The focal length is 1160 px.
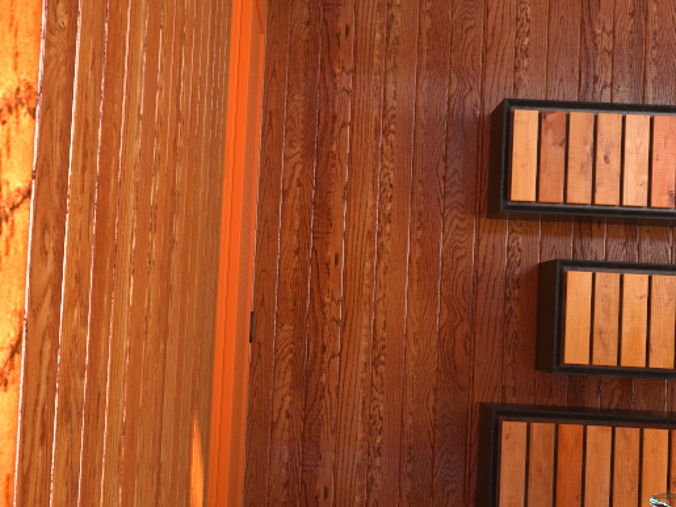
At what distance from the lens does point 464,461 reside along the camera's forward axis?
13.9 ft

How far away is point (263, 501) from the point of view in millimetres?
4221

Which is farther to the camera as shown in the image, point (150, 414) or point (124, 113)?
point (150, 414)

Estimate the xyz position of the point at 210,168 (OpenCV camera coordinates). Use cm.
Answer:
(-24, -16, 218)

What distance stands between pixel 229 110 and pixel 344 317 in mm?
1239

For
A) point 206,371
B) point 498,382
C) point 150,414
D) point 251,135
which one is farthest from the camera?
point 498,382

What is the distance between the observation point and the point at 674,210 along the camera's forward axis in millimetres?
4019

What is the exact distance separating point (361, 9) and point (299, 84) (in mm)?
361

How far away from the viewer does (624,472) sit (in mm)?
3939

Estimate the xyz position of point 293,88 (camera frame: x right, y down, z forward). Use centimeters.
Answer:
(-17, -61, 431)

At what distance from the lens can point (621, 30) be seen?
14.2 feet

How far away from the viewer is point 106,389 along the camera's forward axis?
1.16m

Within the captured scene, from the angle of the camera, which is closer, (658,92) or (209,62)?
(209,62)

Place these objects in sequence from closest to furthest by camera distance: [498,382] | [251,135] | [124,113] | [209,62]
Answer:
1. [124,113]
2. [209,62]
3. [251,135]
4. [498,382]

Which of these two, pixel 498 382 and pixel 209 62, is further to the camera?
pixel 498 382

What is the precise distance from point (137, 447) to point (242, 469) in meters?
2.74

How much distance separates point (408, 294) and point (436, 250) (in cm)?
19

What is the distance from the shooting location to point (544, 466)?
3.93 meters

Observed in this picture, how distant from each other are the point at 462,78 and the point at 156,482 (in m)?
2.97

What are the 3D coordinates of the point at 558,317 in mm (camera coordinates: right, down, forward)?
(744, 215, 3984)

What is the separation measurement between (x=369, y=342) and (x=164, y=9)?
9.50 feet

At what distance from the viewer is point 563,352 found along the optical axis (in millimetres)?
3984

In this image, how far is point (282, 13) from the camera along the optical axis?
170 inches
